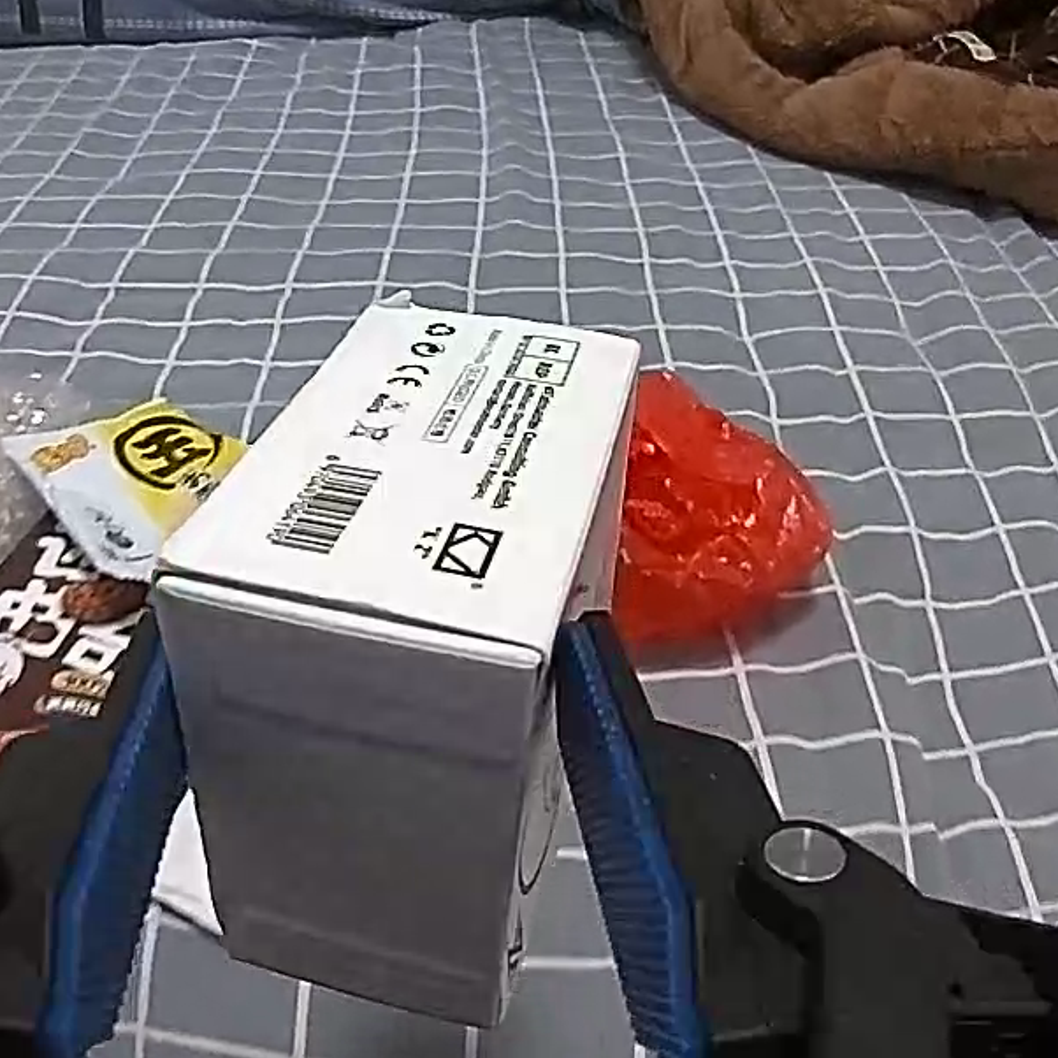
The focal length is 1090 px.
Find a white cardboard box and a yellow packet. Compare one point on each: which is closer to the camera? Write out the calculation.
White cardboard box: at (413, 572), depth ≈ 10.5 cm
Yellow packet: at (132, 466), depth ≈ 40.5 cm
Comparison: 10.5 < 40.5
Closer to the camera: white cardboard box
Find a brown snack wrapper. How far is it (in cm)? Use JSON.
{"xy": [9, 659], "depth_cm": 33.2}
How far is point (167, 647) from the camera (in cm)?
10.9
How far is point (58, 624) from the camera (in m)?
0.34
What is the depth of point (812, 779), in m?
0.33
